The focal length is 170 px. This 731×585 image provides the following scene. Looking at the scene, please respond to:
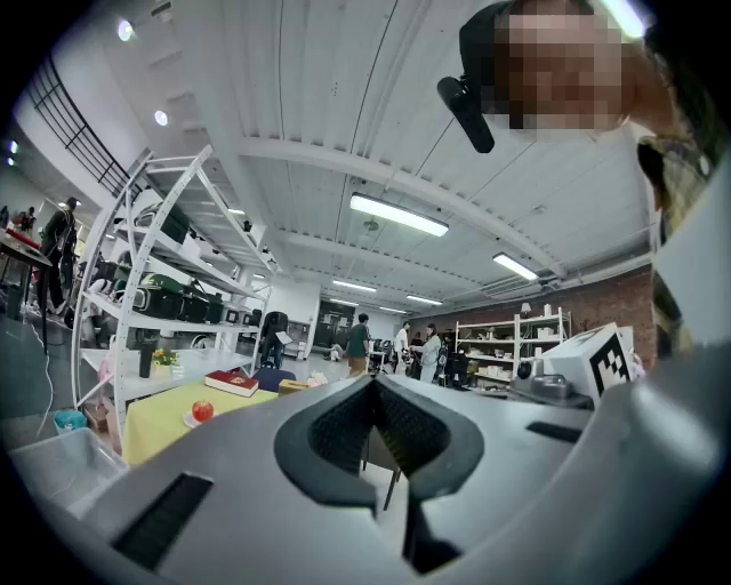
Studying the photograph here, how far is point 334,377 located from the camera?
12.905 ft

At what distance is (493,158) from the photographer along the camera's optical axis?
1.17m

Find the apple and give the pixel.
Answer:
(201, 409)

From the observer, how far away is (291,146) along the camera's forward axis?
134.2 cm

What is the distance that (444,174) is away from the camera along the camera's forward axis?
1.52 meters

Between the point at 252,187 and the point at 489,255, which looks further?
the point at 489,255

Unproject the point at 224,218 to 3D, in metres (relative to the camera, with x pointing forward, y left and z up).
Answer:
(1.070, 1.134, 0.573)

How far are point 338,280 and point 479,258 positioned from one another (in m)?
3.27

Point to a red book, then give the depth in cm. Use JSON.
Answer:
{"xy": [232, 381], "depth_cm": 73.2}

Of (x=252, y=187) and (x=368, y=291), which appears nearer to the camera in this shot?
(x=252, y=187)

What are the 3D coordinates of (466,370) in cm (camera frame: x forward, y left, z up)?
(337.8, -221.6, -179.8)

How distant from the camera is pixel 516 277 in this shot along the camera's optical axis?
303.6cm

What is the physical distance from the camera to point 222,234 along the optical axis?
1345mm

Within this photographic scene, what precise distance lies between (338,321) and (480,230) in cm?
467.7

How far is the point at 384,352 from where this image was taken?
4904 mm

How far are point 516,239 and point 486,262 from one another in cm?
111.2

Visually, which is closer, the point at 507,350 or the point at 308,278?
the point at 507,350

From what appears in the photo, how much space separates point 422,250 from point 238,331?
307.3 cm

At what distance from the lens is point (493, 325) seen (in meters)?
3.59
